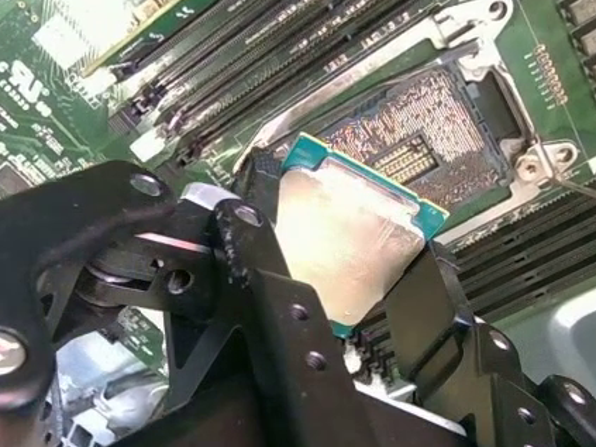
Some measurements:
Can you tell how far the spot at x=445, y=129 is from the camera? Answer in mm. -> The spot at x=445, y=129 appears at a camera distance of 185 mm.
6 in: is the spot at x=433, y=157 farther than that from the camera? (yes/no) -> Yes
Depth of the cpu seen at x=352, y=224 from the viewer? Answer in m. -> The cpu seen at x=352, y=224 appears at a camera distance of 0.143 m.
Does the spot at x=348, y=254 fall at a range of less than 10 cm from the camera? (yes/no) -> No
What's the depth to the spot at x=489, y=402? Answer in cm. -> From the lens, the spot at x=489, y=402 is about 9.2 cm away.
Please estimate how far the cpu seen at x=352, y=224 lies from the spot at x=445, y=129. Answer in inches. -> distance from the cpu seen at x=352, y=224 to the spot at x=445, y=129 is roughly 2.5 in
